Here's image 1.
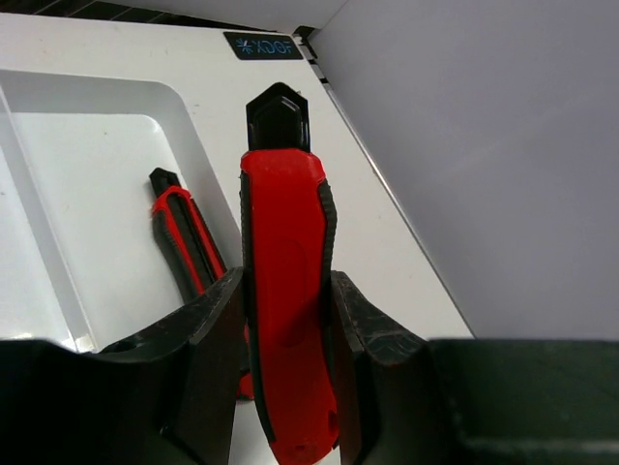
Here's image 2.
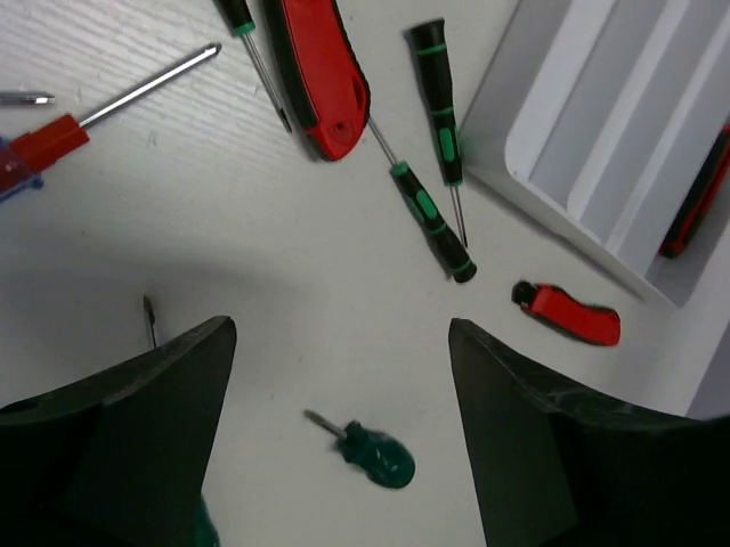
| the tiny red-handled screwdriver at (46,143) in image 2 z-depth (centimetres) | 17.1 |
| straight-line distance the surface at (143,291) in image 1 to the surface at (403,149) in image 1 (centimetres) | 37.9 |
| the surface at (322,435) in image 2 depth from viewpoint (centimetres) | 30.9 |
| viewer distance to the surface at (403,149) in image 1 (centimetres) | 49.3 |
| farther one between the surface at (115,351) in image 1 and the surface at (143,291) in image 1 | surface at (143,291) in image 1 |
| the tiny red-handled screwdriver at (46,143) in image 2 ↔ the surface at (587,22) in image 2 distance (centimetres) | 34.3 |
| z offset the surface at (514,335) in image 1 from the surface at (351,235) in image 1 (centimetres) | 10.6 |
